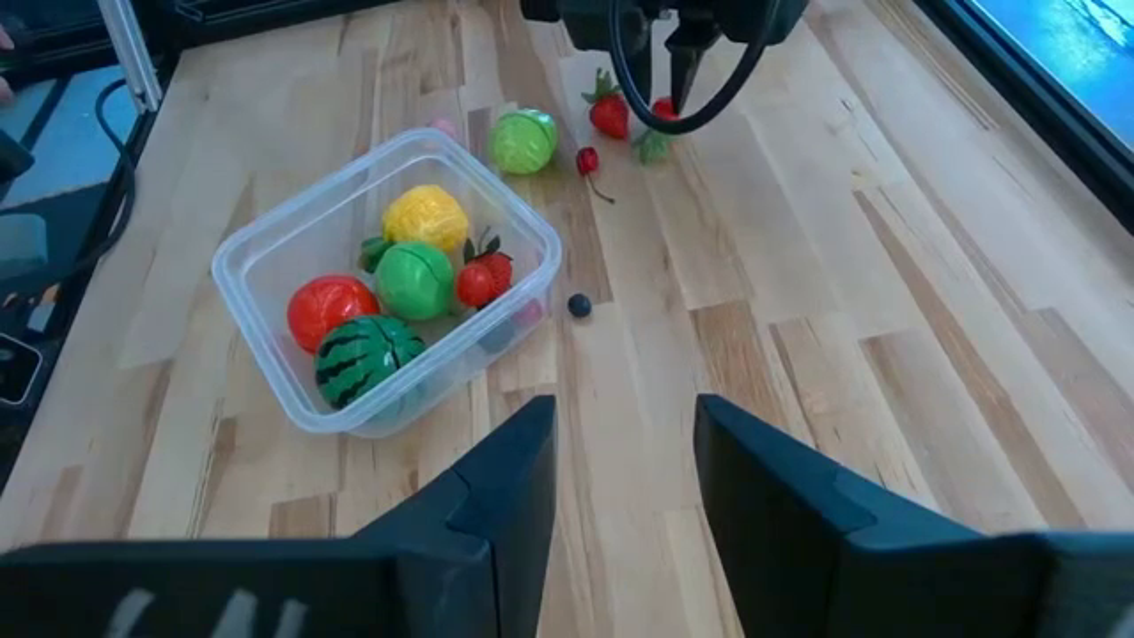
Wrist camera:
**Question:** Moving the striped watermelon ball at 372,344 away from the photo's centre by pushing: which side is the pusher on, left or right?
**Answer:** right

**Question:** After rotating the photo 90 degrees counterclockwise, is the tiny dark ball at 576,303 lower or higher than the striped watermelon ball at 372,344?
**Answer:** higher

**Question:** Reading the image line by line, starting at the top like a page of text, which of the striped watermelon ball at 372,344 or the green fruit at 525,133 comes earlier?
**Answer:** the green fruit

